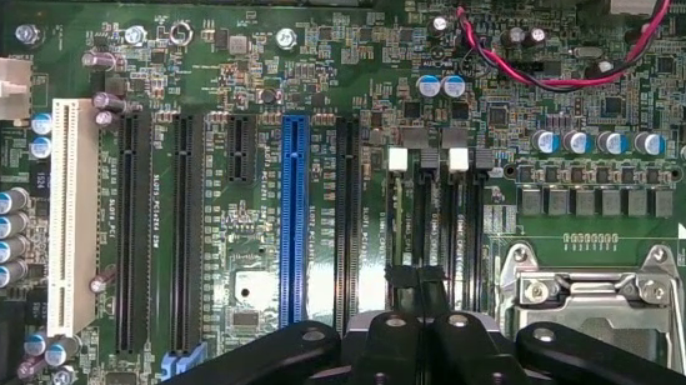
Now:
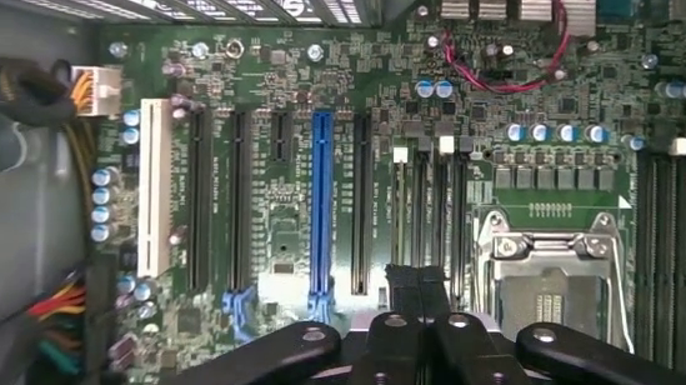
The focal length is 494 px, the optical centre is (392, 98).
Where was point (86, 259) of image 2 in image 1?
out of view
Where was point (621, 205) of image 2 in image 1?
[681, 235]
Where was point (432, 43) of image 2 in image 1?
[439, 25]
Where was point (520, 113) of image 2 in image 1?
[552, 116]
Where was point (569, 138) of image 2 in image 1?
[616, 149]
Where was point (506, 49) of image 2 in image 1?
[536, 33]
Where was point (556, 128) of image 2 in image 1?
[599, 136]
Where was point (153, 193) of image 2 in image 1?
[68, 223]
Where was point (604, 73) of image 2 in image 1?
[659, 65]
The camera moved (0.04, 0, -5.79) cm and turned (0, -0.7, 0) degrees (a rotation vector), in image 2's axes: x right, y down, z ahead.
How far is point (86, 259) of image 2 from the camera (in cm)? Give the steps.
Match in image 1: out of view, so can't triangulate
Depth ≈ 24.0 cm
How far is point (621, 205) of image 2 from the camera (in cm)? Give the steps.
Match in image 1: (681, 235)
Lens distortion: small
With the camera's turn undone = (681, 235) rotated by (0, 0.7, 0) degrees = (689, 236)
Parallax in x = 689 - 621 = 68 px
Pixels from centre = 689 - 392 = 297 px
Depth = (focal length × move right - pixels from centre × move ahead) / parallax = (494 × 0.04 - 297 × (-5.79)) / 68 = (19.76 - (-1719.63)) / 68 = 1739.39 / 68 = 25.6 cm
